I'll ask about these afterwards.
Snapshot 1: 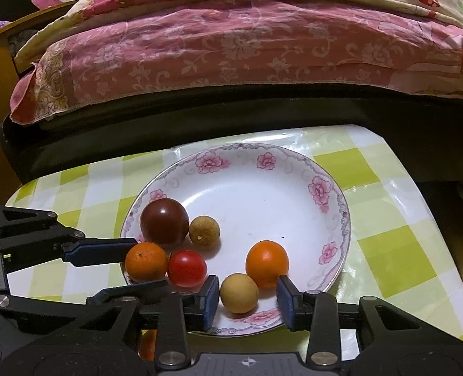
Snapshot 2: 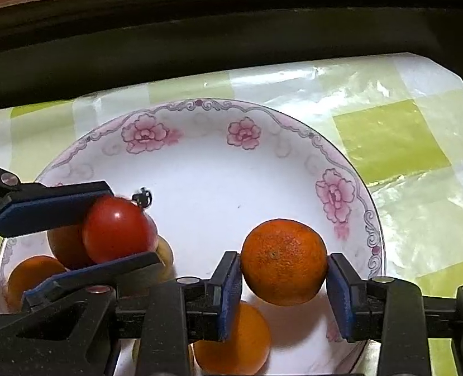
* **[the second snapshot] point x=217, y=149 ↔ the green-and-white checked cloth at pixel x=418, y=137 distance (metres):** 0.118
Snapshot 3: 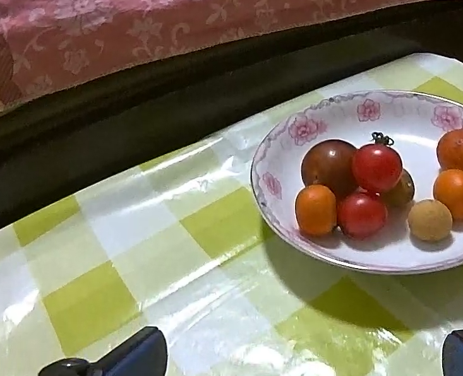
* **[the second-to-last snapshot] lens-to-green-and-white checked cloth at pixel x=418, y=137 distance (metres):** 0.225
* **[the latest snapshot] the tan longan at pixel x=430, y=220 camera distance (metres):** 0.256
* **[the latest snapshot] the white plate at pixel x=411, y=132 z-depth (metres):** 0.340
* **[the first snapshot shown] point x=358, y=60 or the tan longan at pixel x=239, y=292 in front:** tan longan at pixel x=239, y=292
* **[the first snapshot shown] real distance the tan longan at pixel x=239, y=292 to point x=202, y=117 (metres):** 0.221
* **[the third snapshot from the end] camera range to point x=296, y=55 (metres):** 0.263
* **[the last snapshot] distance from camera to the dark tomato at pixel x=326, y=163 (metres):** 0.285
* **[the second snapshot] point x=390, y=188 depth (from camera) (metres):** 0.210
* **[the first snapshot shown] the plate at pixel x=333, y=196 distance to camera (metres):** 0.194
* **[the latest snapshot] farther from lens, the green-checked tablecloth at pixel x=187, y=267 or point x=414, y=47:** point x=414, y=47
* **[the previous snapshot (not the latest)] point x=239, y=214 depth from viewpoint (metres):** 0.209
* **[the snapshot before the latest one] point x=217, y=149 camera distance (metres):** 0.226
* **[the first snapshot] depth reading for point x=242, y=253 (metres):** 0.200
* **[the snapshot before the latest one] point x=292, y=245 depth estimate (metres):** 0.138
